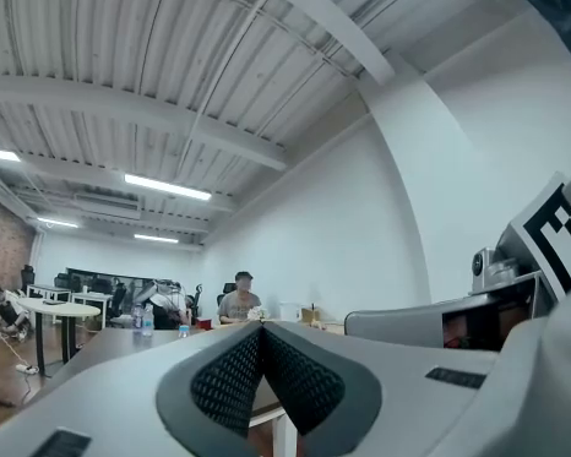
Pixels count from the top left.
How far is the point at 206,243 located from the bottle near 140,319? roughly 4.47 metres
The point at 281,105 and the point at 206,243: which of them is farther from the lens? the point at 206,243
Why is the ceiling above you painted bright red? It isn't red; it's white or grey.
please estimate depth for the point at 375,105 roughly 1.50 metres
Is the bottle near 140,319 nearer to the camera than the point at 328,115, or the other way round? the bottle near 140,319
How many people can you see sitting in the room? I can see one person.
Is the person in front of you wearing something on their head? Yes, a dark cap.
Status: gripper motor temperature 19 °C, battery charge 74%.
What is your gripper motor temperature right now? My gripper motor temperature is 19 °C.
